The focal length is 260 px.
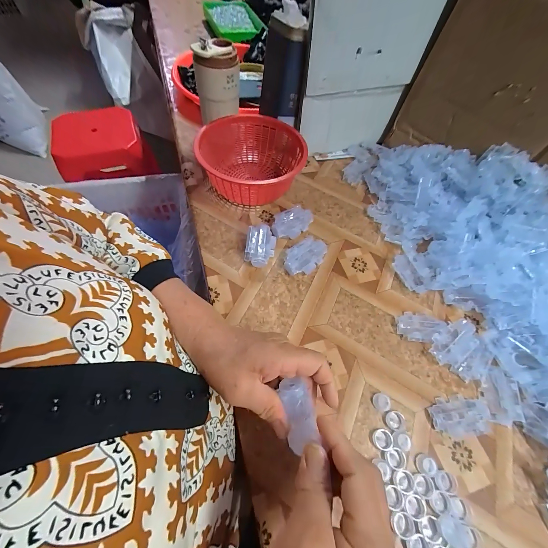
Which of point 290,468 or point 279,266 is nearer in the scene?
point 290,468

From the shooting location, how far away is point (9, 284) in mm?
151

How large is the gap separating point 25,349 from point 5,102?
6.741ft

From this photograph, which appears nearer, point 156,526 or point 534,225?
point 156,526

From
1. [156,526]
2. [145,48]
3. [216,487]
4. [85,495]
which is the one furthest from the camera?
[145,48]

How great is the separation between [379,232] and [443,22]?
1.087 ft

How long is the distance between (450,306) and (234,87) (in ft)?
1.686

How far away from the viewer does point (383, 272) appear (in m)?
0.409

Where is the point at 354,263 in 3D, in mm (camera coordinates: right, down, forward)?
(131, -17, 414)

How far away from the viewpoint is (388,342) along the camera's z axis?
1.158 feet

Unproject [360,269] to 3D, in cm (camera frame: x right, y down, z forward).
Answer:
(13.8, -0.7, 41.0)

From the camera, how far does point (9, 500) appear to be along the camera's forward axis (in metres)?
0.113

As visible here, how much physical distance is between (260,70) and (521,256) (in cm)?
71.4

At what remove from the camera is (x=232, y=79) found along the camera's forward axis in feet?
1.462

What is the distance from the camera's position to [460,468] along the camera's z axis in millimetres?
285

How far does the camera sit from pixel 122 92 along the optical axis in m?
1.599

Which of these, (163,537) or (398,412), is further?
(398,412)

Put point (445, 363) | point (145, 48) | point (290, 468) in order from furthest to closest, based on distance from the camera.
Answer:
1. point (145, 48)
2. point (445, 363)
3. point (290, 468)

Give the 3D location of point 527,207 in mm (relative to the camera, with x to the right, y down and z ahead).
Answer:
(381, -100, 385)

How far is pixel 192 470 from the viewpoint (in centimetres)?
19.8

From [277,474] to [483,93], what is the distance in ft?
2.213

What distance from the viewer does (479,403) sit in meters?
0.315

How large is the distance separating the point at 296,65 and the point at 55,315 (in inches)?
18.41
